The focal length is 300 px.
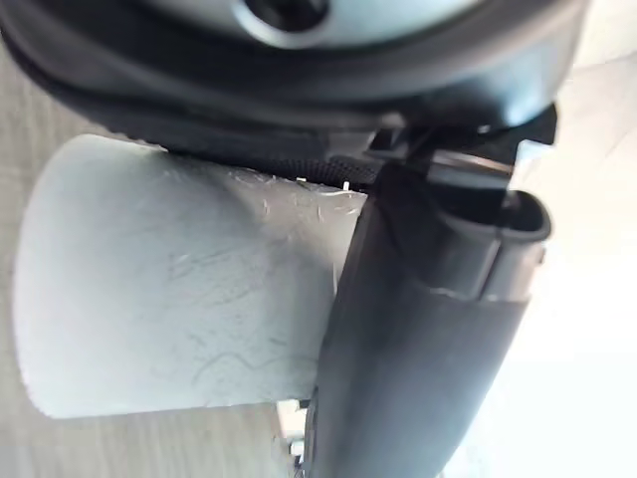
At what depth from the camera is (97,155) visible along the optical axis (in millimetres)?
78

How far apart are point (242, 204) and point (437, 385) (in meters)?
0.065

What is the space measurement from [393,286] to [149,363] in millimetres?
65

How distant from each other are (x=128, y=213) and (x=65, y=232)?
0.047ft

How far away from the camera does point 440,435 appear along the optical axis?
6.6 centimetres

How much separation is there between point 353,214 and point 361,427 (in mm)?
57

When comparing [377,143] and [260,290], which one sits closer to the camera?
[377,143]

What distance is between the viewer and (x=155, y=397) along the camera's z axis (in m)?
0.080

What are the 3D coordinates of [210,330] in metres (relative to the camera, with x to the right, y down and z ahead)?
(-0.032, 0.021, 0.079)

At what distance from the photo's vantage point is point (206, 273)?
7.9 centimetres

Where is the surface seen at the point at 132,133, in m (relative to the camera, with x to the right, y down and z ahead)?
(-0.042, -0.024, 0.063)

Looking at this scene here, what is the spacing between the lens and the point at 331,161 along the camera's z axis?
0.238 feet

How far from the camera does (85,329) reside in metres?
0.073

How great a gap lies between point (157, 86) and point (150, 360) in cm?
6.4

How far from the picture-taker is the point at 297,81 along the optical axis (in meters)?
0.046

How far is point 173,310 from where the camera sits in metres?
0.077

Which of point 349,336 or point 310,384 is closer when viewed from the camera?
point 349,336

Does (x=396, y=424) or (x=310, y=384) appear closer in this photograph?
(x=396, y=424)

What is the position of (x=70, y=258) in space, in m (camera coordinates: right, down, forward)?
(-0.062, 0.002, 0.072)

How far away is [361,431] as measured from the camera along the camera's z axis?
0.219 feet
